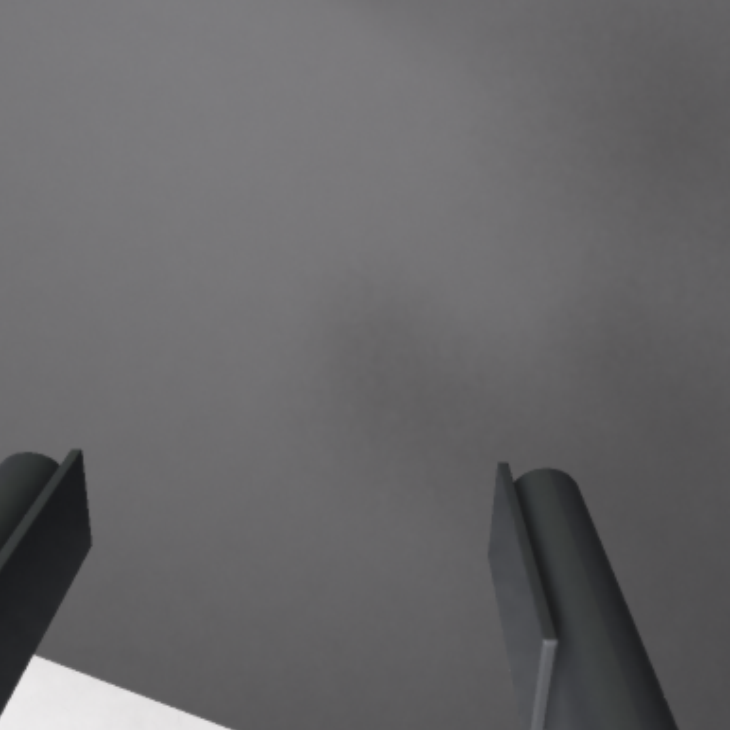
Q: What is the distance between the camera and the spot at <72, 626>?
(A) 6 in (B) 10 in (C) 31 in (D) 18 in
A: (D)
Q: Say whether the spot at <320, 233> is located less than 8.1 in from the camera that shot this.
(A) Yes (B) No
A: (B)
Q: i need the depth for the spot at <549, 157>
(A) 22 in (B) 37 in (C) 13 in (D) 62 in
A: (C)
Q: Depth estimate for the spot at <46, 252>, please.
(A) 14 in (B) 47 in (C) 26 in (D) 85 in
A: (A)
